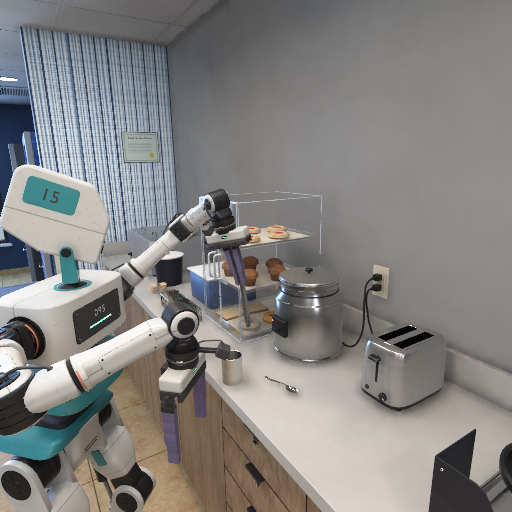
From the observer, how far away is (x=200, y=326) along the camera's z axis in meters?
1.622

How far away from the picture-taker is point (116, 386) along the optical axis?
109.80 inches

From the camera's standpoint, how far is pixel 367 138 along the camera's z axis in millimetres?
1352

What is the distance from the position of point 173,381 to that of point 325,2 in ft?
4.800

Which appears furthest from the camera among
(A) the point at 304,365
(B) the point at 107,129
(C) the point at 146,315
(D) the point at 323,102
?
(B) the point at 107,129

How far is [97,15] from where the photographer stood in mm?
2221

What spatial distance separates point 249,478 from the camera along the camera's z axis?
3.829ft

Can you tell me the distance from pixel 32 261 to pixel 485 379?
203.82 inches

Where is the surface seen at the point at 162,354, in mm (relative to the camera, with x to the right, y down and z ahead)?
(-461, 486, 1853)

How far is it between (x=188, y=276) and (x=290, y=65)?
1314mm

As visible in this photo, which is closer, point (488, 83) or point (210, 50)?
point (488, 83)

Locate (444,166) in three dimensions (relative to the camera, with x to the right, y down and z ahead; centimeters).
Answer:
(56.3, -26.7, 112.3)

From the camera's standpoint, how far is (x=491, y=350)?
1.082 meters

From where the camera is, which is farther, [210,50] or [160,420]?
[210,50]

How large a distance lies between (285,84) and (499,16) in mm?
913

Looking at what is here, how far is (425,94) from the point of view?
3.744 ft

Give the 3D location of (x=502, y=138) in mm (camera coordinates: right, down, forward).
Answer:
(642, -306, 979)

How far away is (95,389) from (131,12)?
6.977 ft

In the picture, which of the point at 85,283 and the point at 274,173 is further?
the point at 274,173

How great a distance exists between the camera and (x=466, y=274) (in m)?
1.113

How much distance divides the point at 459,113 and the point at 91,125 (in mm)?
2431

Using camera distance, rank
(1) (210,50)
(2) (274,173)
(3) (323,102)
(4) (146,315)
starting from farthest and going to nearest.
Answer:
(1) (210,50), (4) (146,315), (2) (274,173), (3) (323,102)

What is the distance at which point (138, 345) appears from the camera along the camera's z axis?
0.682 meters
